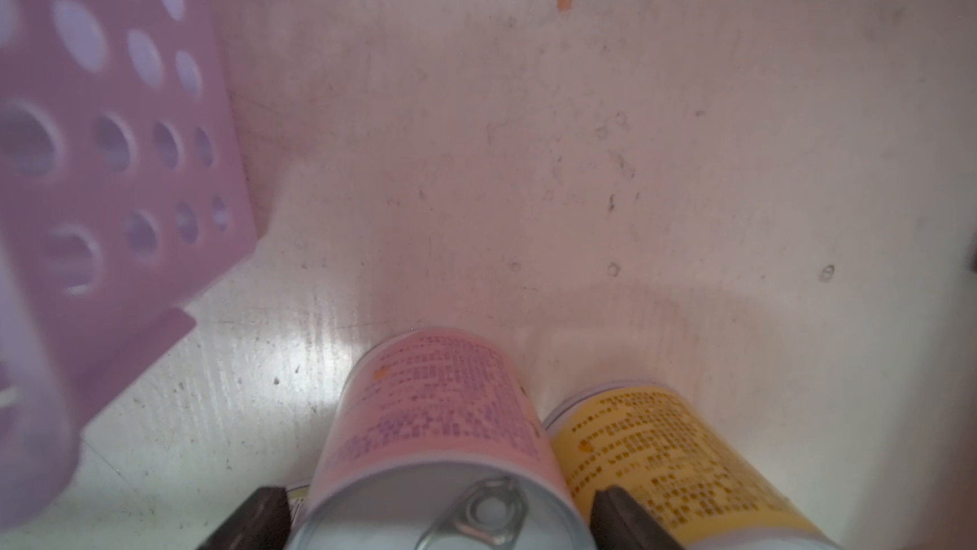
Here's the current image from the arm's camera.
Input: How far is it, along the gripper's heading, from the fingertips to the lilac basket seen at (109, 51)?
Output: The lilac basket seen at (109, 51): 1.2 centimetres.
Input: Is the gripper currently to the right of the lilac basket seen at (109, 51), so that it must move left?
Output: Yes.
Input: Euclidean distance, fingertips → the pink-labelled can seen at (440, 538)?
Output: approx 1.1 centimetres
